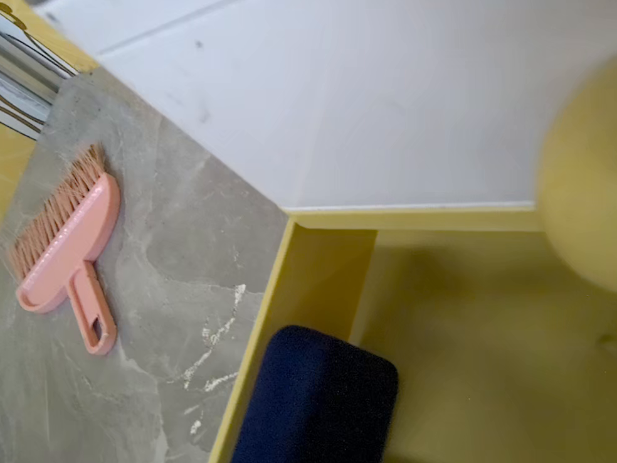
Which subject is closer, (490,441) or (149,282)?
(490,441)

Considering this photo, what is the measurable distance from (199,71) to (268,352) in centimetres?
8.6

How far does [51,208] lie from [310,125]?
1.288 feet

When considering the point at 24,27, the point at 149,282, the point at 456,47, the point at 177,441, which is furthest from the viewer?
the point at 24,27

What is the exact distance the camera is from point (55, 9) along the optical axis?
8.0 cm

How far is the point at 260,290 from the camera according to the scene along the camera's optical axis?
0.753ft

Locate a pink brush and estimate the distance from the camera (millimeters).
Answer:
[68,254], 356 millimeters

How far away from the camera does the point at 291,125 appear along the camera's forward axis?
8.8cm

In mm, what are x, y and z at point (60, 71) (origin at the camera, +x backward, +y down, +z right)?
(-565, -182, -305)

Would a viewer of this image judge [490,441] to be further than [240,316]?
No

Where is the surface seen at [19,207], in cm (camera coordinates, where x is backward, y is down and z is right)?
(-47.2, -2.1, -30.3)

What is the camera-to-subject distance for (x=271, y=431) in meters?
0.122

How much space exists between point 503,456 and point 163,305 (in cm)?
21.0

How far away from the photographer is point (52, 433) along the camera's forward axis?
28.2 cm

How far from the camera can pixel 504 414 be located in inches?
5.41

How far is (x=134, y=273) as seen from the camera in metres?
0.303

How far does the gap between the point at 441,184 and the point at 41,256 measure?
1.248 feet

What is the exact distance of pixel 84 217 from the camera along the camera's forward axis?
1.190 feet
